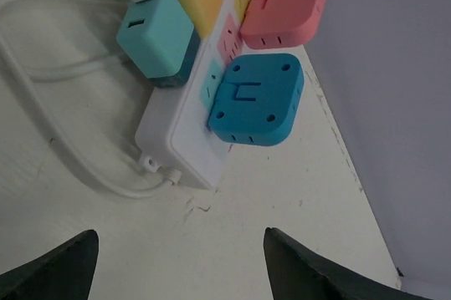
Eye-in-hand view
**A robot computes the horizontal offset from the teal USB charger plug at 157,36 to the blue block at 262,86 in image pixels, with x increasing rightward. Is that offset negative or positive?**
positive

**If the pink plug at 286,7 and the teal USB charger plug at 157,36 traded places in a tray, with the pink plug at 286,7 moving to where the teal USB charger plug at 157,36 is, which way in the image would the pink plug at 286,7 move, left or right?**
left

